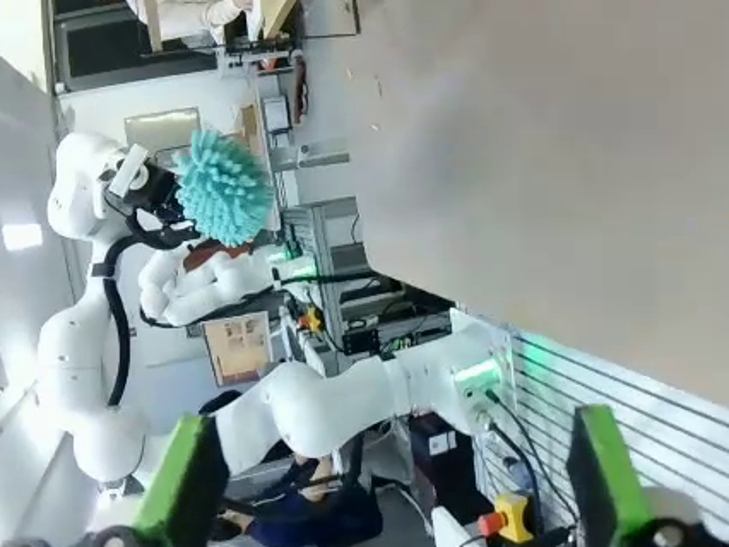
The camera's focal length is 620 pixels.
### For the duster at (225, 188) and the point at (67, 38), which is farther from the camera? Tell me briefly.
The point at (67, 38), I'd say.

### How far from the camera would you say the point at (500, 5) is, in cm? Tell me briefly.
Looks like 56.0 cm.

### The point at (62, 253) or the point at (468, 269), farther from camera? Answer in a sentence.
The point at (62, 253) is the farther one.

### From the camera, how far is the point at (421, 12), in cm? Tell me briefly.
Looks like 73.5 cm.

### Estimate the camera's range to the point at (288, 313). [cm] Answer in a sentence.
Its depth is about 330.8 cm.

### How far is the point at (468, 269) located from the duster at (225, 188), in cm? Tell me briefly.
About 32.2 cm.

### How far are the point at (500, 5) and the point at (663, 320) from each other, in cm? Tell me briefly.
About 33.9 cm.

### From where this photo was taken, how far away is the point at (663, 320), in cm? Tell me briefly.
Maybe 43.6 cm.

